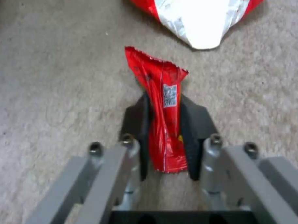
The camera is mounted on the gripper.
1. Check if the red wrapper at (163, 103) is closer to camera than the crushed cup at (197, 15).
yes
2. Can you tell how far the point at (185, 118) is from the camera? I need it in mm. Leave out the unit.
105
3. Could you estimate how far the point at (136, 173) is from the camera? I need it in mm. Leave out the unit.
88
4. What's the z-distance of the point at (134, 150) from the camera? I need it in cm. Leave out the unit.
8.3
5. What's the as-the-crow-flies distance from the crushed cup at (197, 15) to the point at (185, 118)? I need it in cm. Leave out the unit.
8.5
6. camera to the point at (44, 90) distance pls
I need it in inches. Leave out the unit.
5.7
